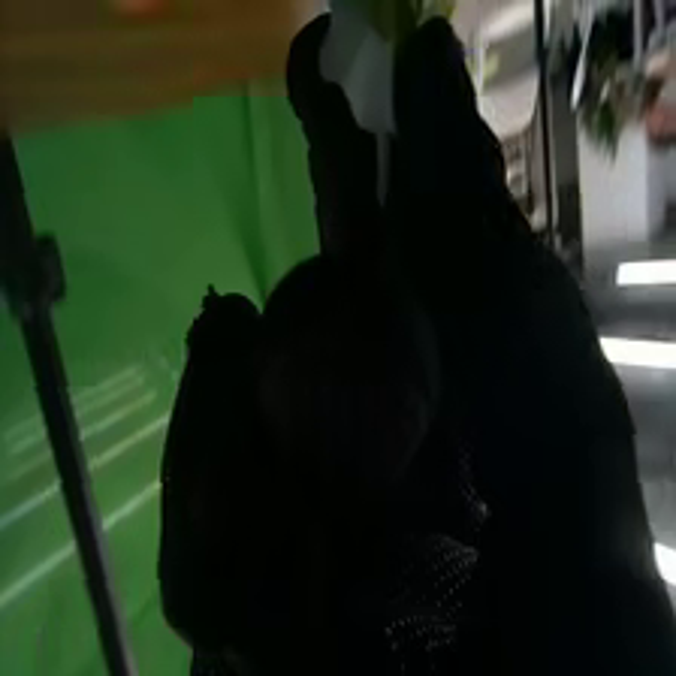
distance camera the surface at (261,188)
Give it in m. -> Roughly 1.201 meters from the viewpoint.
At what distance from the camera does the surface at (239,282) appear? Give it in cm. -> The surface at (239,282) sits about 115.6 centimeters away.
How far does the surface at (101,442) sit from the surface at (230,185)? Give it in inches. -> Around 22.3 inches, point to point.
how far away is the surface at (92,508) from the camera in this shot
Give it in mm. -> About 289 millimeters.
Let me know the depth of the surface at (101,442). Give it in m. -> It's roughly 0.891 meters from the lens.
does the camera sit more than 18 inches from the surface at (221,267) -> yes
